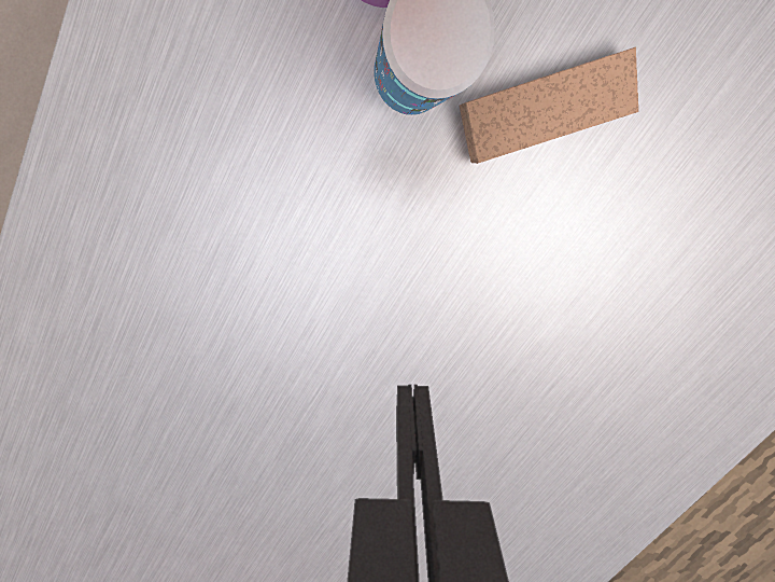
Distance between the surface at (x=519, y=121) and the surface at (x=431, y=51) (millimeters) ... 143
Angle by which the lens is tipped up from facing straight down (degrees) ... 21
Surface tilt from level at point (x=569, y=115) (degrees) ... 0
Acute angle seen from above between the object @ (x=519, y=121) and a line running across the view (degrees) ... 17
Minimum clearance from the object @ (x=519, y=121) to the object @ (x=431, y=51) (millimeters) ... 17
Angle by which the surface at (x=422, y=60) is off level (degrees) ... 0
